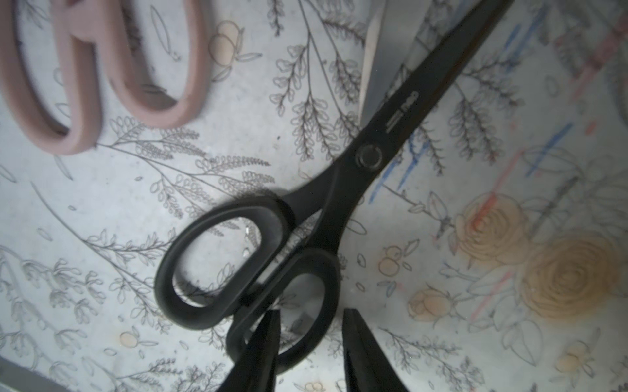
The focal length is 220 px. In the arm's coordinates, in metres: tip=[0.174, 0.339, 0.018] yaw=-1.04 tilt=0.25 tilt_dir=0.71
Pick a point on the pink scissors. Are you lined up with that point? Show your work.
Pink scissors: pixel (88, 23)
Spot straight below the gripper: (312, 312)
Gap right in the image ≈ -0.071 m
Gap up in the image ≈ 0.103 m
Image right, in the arm's axes = (cos(yaw), sin(yaw)) = (cos(-1.04), sin(-1.04)) = (0.506, -0.862)
Image up, in the arm's axes = (-sin(yaw), cos(yaw)) = (0.862, 0.506)
Move = gap right × image right + gap up × image up = -0.071 × (0.506, -0.862) + 0.103 × (0.862, 0.506) = (0.053, 0.113) m
Goal = tip + move = (0.174, 0.339) + (0.053, 0.113) = (0.227, 0.452) m
Distance to move = √(0.053² + 0.113²) = 0.125 m
Lined up (within 0.02 m)? 0.125 ≥ 0.02, so no
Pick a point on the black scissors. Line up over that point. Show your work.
Black scissors: pixel (332, 193)
Spot straight below the gripper: (312, 312)
Gap right in the image ≈ 0.007 m
Gap up in the image ≈ 0.054 m
Image right, in the arm's axes = (cos(yaw), sin(yaw)) = (cos(-1.04), sin(-1.04)) = (0.506, -0.862)
Image up, in the arm's axes = (-sin(yaw), cos(yaw)) = (0.862, 0.506)
Move = gap right × image right + gap up × image up = 0.007 × (0.506, -0.862) + 0.054 × (0.862, 0.506) = (0.050, 0.021) m
Goal = tip + move = (0.174, 0.339) + (0.050, 0.021) = (0.224, 0.360) m
Distance to move = √(0.050² + 0.021²) = 0.054 m
Lined up before moving (within 0.02 m)? 0.054 ≥ 0.02, so no
